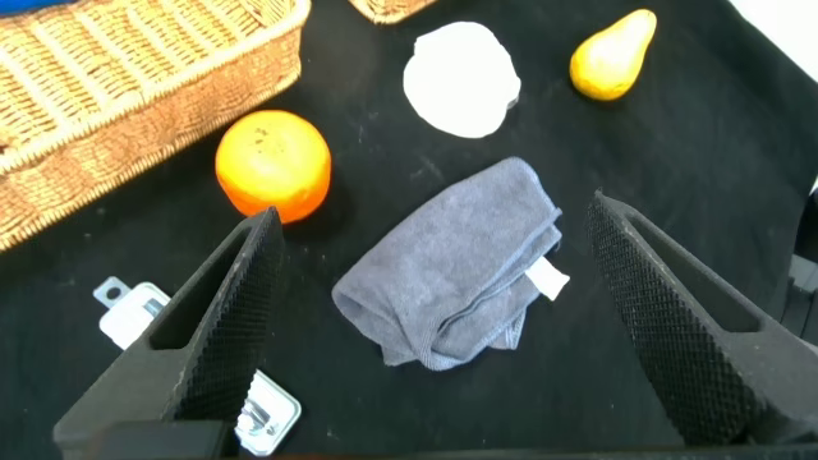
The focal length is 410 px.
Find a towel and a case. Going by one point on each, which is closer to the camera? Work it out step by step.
Towel: pixel (455, 288), depth ≈ 29.0 cm
Case: pixel (128, 313), depth ≈ 24.2 cm
Comparison: 24.2 < 29.0
Closer to the camera: case
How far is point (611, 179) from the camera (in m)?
0.404
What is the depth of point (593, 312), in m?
0.340
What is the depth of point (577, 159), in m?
0.401
